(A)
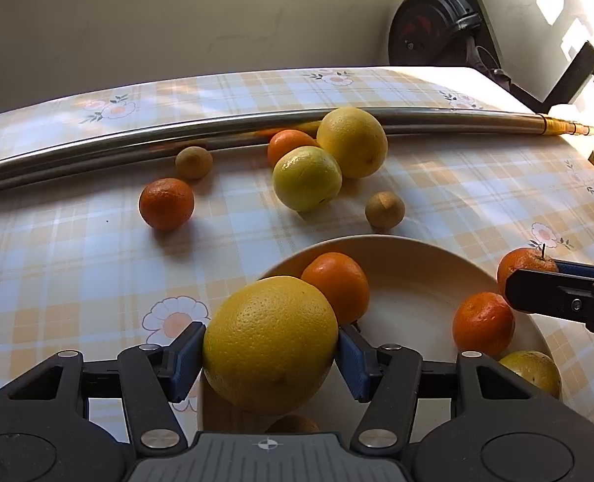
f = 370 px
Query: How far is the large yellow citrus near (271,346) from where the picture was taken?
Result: Looks like 12.1 cm.
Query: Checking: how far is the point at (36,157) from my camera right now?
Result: Roughly 24.8 cm from the viewpoint.
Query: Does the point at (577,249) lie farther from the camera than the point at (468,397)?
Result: yes
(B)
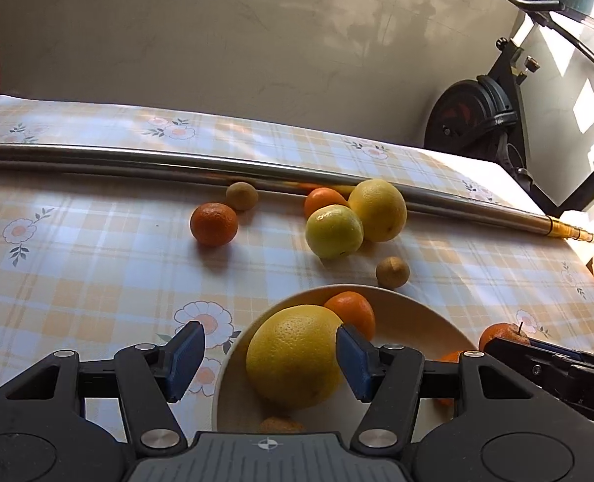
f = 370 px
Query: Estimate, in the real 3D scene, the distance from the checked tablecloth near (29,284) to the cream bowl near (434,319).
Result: roughly 30.0 cm
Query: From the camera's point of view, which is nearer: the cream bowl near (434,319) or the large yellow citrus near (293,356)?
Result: That would be the large yellow citrus.
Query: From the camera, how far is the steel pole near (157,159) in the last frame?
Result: 32.3 cm or so.
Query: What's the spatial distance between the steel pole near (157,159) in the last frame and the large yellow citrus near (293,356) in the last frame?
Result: roughly 23.6 cm
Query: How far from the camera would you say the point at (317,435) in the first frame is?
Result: 6.1 cm or so.
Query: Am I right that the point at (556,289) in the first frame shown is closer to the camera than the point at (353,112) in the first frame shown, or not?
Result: yes
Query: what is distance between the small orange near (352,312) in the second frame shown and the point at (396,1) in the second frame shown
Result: That's roughly 143.7 cm.
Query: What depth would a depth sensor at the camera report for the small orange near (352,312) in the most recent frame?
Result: Around 23.3 cm.
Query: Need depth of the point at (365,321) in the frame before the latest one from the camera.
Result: 21.0 cm or so.
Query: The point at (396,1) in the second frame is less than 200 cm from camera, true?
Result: yes
